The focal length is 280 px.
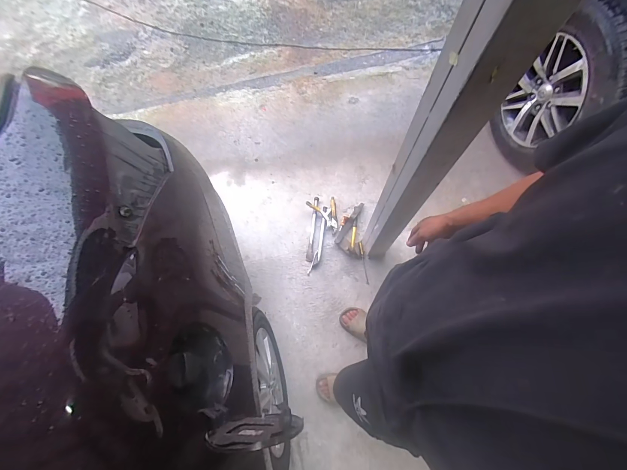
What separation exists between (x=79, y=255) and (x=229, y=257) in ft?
1.496

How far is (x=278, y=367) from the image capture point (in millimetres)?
1219

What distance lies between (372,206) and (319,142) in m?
0.600

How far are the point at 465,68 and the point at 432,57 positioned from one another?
211.9cm

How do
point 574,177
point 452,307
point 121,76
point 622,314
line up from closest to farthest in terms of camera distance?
point 622,314 < point 574,177 < point 452,307 < point 121,76

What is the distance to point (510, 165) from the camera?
5.193 feet

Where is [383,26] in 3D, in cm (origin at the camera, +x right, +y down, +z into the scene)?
(58.0, -172.2, 235.2)

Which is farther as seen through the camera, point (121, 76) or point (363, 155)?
point (121, 76)

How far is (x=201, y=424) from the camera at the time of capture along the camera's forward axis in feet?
1.580

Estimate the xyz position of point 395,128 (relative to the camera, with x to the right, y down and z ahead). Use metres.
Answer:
(0.526, -0.680, 1.823)

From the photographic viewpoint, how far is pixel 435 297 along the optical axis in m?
0.356

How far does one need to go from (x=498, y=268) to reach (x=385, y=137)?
1669 mm

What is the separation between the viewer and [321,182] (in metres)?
1.728

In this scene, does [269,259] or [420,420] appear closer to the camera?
[420,420]

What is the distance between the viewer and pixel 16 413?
0.310 m

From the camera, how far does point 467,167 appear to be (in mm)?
1645

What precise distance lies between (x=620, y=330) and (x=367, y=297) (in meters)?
1.302

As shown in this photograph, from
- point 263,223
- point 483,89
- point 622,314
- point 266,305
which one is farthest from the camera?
point 263,223

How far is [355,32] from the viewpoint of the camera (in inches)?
92.12

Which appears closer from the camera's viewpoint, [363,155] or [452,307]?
[452,307]

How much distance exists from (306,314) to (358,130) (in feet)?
4.078

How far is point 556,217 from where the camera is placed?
9.49 inches

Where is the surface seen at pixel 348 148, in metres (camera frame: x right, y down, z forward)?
(0.226, -0.561, 1.837)
